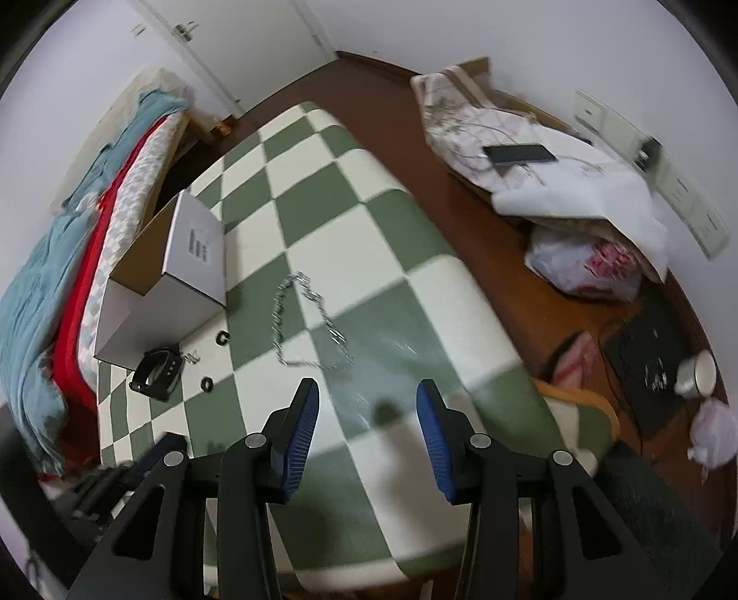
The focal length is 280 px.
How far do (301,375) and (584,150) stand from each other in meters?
0.650

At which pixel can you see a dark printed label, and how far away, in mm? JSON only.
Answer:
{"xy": [199, 246], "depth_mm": 226}

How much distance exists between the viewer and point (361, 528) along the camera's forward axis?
13.3cm

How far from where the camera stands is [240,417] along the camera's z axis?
189 millimetres

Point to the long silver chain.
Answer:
(305, 324)

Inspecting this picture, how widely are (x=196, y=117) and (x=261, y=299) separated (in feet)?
7.425

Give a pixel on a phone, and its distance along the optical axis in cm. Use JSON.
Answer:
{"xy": [519, 153], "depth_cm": 45.5}

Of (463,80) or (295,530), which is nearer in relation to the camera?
(295,530)

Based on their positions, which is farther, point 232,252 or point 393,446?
point 232,252

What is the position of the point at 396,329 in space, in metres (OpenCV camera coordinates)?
(0.018, 0.009, 0.171)

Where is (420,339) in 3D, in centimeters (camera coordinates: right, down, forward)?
(3.1, 1.5, 16.4)

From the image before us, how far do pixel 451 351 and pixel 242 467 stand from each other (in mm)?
124

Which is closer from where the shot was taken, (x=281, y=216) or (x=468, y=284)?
(x=468, y=284)

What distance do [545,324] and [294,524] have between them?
1.911 ft

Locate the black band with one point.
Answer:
(153, 369)

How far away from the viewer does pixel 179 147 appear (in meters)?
1.627

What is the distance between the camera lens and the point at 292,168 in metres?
0.278

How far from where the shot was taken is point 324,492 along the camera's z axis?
149 mm

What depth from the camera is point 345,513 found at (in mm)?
140

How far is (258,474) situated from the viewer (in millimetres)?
64

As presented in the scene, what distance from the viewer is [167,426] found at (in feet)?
0.715
